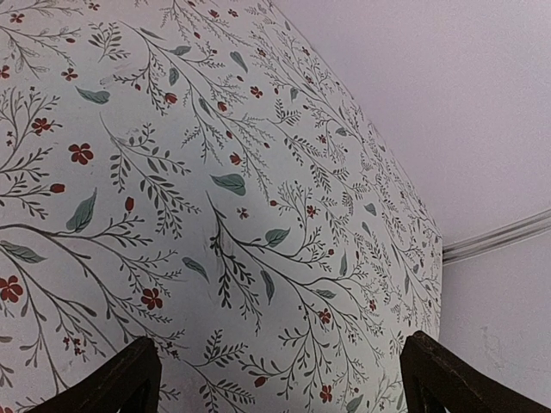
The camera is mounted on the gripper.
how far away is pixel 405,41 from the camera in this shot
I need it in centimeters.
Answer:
Approximately 39.4cm.
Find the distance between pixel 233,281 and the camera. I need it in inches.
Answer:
I'd say 8.2in.
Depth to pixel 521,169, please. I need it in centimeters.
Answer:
42.9cm, roughly.
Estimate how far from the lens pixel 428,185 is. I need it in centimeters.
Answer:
About 54.7cm from the camera.
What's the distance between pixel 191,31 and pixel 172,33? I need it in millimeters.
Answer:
It's about 27mm.
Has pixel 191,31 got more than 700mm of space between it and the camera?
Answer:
No.
